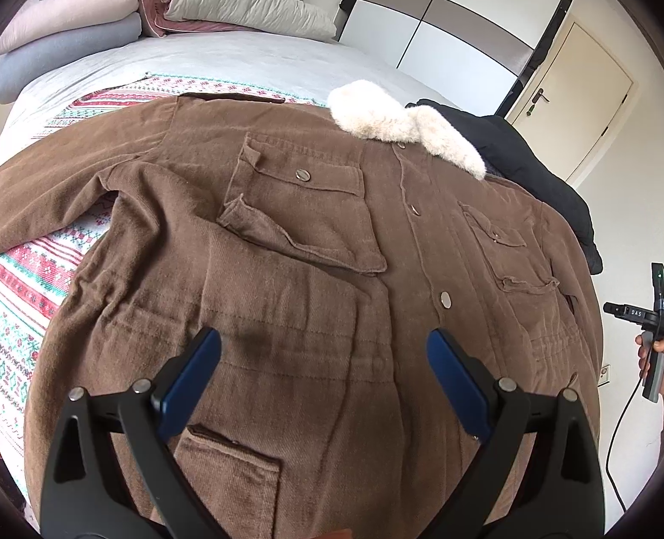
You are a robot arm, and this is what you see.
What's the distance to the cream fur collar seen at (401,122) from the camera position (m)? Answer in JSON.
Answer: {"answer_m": 0.295}
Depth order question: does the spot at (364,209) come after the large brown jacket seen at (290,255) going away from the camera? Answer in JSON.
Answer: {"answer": true}
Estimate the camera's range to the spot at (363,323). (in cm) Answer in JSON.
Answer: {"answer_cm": 15.5}
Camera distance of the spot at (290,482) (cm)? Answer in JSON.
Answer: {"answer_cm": 9.1}
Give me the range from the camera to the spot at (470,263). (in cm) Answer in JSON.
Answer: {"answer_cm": 23.8}
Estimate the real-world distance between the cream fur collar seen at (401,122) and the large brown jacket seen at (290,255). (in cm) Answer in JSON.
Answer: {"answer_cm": 25.5}
